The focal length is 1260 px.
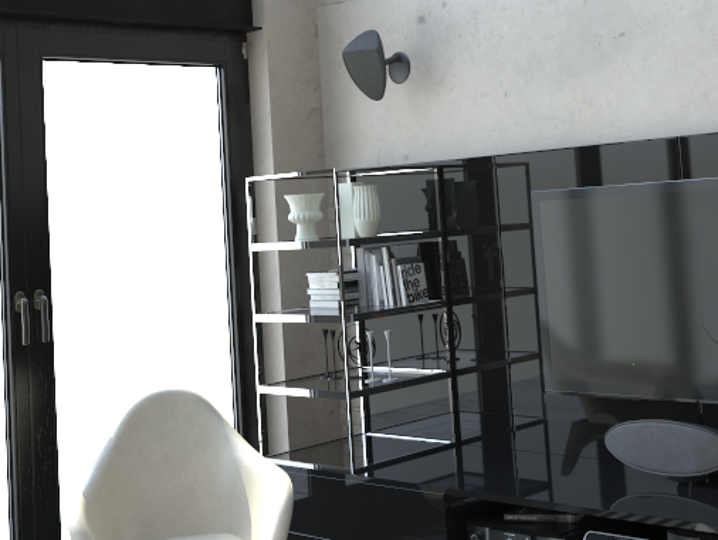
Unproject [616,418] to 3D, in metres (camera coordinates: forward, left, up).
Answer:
(4.70, -0.96, -0.55)

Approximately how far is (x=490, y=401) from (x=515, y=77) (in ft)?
4.31

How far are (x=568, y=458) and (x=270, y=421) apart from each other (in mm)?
1572

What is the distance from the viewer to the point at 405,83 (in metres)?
5.51

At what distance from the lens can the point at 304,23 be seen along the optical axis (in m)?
5.86

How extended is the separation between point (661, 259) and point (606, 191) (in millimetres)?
335

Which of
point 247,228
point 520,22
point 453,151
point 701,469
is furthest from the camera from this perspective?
point 247,228

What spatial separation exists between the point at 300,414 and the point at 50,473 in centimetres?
116

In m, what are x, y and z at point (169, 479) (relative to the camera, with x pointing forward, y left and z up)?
(4.69, 0.67, -0.73)

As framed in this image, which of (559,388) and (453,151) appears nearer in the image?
(559,388)

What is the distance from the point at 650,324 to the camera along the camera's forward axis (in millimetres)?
4475

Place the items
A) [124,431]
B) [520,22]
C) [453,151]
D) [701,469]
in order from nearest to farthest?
[701,469] → [124,431] → [520,22] → [453,151]

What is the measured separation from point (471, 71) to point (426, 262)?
0.83m

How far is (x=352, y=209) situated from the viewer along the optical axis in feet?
17.1

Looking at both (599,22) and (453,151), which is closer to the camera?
(599,22)

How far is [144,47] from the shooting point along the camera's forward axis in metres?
5.43

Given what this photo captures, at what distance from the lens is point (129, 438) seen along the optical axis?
469 centimetres

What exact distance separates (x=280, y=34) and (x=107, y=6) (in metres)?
0.85

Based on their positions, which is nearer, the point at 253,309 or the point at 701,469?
the point at 701,469

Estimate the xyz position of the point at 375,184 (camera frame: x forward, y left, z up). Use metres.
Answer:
(5.56, -0.07, 0.38)

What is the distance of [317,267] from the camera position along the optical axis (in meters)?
5.90

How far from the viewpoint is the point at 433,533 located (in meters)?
4.60

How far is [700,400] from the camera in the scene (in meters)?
4.35
